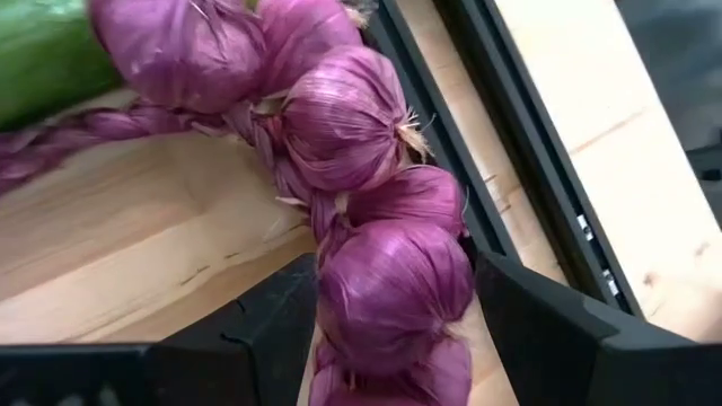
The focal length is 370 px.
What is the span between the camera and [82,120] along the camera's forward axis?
0.460 ft

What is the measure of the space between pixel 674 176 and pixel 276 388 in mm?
281

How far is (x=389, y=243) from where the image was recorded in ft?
0.358

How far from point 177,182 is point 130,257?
0.035 m

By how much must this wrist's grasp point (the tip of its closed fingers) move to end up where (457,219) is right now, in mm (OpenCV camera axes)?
(21, -13, 19)

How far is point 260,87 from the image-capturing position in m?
0.131

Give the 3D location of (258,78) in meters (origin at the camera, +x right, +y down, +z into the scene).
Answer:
(-0.038, -0.043, 0.127)

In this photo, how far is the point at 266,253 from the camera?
0.162 meters

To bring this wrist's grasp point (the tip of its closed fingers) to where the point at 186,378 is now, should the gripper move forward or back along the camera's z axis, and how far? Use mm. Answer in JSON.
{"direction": "back", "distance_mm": 68}

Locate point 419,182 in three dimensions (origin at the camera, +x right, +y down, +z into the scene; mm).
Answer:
(18, -7, 127)

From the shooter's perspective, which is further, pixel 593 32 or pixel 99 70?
pixel 593 32

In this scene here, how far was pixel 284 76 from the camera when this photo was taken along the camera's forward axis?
0.423 feet

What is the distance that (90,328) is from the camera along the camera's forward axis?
0.458ft

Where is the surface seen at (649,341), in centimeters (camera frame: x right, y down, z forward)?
(4.4, 2.2, 5.7)

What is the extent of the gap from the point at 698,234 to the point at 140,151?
330 mm

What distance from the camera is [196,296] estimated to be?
152mm

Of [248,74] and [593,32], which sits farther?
[593,32]

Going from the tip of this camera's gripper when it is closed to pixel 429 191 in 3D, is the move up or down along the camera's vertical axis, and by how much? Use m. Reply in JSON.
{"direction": "up", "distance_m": 0.022}

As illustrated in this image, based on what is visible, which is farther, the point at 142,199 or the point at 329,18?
the point at 142,199

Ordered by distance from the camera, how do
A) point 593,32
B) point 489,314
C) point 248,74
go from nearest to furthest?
1. point 489,314
2. point 248,74
3. point 593,32

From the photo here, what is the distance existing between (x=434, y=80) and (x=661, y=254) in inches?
7.13

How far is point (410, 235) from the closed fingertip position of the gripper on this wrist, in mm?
9

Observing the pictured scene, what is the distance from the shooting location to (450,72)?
0.195 metres

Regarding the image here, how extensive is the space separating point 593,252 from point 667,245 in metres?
0.080

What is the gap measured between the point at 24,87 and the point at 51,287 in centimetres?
7.3

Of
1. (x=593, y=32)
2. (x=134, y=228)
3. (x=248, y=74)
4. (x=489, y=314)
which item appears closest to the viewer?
(x=489, y=314)

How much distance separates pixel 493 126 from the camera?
198mm
